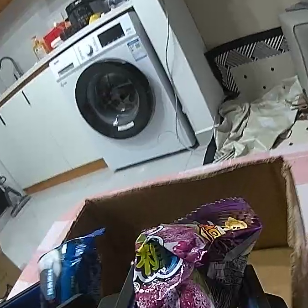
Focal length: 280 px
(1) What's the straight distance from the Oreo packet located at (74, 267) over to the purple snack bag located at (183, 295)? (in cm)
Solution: Approximately 13 centimeters.
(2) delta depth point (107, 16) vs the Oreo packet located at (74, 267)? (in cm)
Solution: Approximately 144 centimeters.
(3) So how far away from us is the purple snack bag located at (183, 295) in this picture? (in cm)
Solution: Approximately 8 centimeters.
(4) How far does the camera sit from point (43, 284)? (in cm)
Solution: Approximately 19 centimeters.
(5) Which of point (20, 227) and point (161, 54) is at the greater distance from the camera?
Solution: Point (20, 227).
